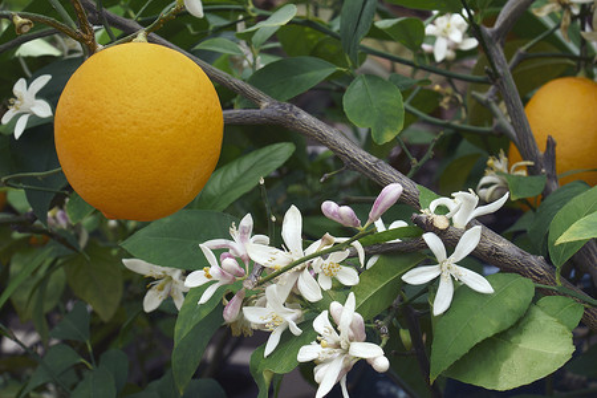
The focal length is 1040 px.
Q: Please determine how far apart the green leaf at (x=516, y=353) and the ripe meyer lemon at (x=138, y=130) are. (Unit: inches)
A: 6.6 inches.
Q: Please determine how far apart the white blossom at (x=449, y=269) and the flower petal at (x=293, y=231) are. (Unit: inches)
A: 2.5 inches.
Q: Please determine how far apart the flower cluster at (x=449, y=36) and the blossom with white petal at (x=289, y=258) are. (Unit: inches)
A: 11.2 inches.
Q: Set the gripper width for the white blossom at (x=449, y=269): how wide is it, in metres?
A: 0.039 metres.
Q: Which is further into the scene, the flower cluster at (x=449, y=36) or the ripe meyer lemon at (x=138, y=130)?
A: The flower cluster.
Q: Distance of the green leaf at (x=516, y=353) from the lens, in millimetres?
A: 389 millimetres.
